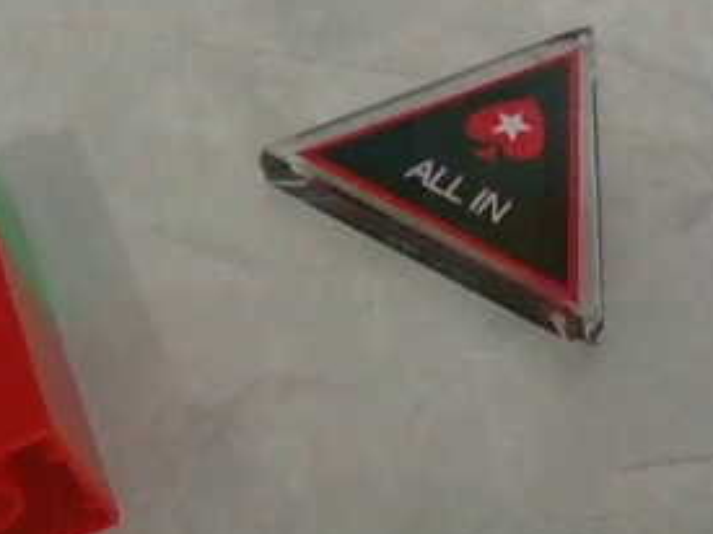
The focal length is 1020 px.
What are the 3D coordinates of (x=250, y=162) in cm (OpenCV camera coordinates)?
(-2.0, -2.0, 19.6)

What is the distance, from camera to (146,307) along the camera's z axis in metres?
0.18

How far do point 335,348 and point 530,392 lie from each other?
0.108ft

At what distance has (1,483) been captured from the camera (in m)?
0.14

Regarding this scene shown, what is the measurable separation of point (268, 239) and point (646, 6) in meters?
0.10

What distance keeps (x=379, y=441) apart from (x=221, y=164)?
6.6 cm

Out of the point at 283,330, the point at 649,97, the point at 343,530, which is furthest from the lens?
the point at 649,97

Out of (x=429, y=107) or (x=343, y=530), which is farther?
(x=429, y=107)

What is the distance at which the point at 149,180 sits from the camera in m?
0.20

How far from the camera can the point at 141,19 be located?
0.22m

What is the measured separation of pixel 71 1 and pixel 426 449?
0.445ft

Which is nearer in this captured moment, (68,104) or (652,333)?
(652,333)

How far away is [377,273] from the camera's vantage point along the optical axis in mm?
179

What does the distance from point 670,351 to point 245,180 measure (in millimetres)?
84

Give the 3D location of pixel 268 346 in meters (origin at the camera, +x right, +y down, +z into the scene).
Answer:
(-0.014, 0.013, 0.173)

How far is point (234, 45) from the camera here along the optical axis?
21.6 cm

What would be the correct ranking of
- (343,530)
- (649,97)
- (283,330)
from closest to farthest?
(343,530) → (283,330) → (649,97)

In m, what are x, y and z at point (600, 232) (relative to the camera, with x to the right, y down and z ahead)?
(0.043, -0.006, 0.179)

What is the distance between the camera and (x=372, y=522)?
15.4 cm

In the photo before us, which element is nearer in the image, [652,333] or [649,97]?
[652,333]

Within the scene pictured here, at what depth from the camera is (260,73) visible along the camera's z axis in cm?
21.0

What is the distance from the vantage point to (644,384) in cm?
16.1

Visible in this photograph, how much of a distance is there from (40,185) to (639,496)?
0.12m
